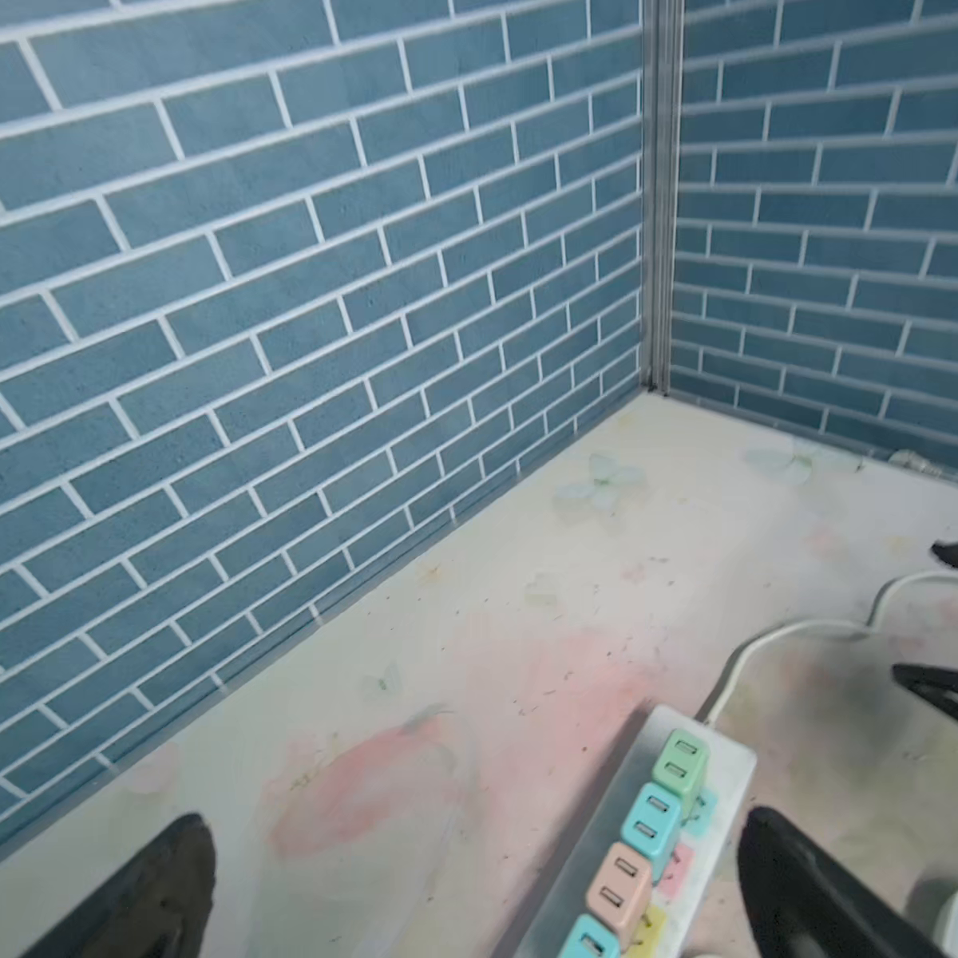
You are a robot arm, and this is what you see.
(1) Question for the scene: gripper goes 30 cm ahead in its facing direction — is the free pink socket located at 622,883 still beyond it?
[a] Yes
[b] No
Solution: b
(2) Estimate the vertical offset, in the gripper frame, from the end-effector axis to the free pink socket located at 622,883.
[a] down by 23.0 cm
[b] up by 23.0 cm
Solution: a
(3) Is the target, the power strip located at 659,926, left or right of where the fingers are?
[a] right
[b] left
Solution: a
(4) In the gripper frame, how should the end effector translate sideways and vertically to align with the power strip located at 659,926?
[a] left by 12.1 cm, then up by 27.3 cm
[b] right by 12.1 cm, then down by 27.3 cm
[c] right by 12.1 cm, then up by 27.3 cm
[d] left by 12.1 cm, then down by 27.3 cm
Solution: b
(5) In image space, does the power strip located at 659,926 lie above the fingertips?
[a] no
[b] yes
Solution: a
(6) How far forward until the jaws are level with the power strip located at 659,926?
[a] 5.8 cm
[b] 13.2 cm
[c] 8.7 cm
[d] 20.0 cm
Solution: b
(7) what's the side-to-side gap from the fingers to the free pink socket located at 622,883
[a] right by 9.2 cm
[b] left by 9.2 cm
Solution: a
